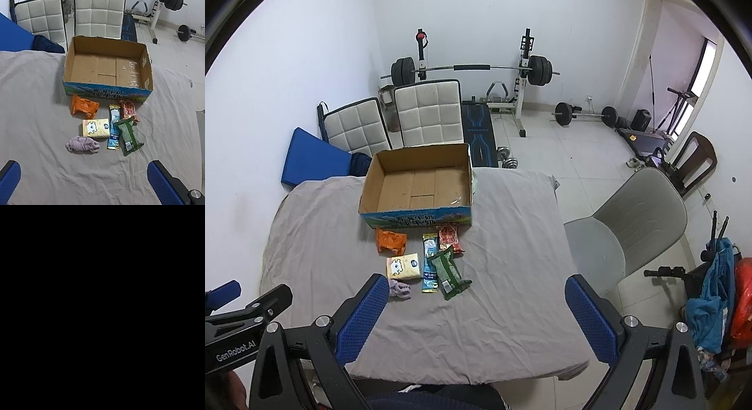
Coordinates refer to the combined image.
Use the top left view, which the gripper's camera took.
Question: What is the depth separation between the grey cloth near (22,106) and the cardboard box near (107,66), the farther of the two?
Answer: Around 12.8 cm.

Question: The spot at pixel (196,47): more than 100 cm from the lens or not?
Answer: Yes.

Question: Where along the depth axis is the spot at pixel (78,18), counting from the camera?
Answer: Around 107.6 cm.

